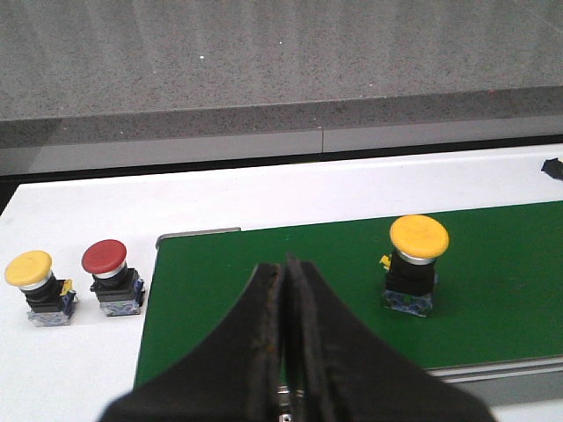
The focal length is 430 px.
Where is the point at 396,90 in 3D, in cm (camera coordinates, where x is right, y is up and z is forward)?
(14.3, 12.6, 54.1)

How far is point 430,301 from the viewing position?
323 millimetres

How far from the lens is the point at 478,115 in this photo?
0.564m

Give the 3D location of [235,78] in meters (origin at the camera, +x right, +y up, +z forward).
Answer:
(-0.064, 0.153, 0.586)

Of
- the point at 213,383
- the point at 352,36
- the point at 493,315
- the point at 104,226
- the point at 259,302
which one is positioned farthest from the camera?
the point at 352,36

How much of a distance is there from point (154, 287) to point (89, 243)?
0.585ft

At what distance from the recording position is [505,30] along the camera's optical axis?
0.667m

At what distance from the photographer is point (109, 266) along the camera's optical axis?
1.241 feet

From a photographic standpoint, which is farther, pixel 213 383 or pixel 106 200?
pixel 106 200

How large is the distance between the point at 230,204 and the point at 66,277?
0.198 m

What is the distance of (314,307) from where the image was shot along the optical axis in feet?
0.297

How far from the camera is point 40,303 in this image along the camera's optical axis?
398mm

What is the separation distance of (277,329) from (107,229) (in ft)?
1.543

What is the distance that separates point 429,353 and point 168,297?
20.6 centimetres

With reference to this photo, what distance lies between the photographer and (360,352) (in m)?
0.073

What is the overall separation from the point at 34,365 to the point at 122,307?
0.086m

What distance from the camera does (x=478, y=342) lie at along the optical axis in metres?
0.311

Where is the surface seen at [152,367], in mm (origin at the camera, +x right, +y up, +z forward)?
(-92, -126, 310)

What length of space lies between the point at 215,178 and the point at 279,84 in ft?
0.491

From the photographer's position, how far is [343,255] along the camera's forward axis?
37.8cm

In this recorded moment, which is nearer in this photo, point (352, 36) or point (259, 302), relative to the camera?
point (259, 302)

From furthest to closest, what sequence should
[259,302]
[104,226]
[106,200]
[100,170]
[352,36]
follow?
1. [352,36]
2. [100,170]
3. [106,200]
4. [104,226]
5. [259,302]

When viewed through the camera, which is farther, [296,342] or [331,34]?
[331,34]
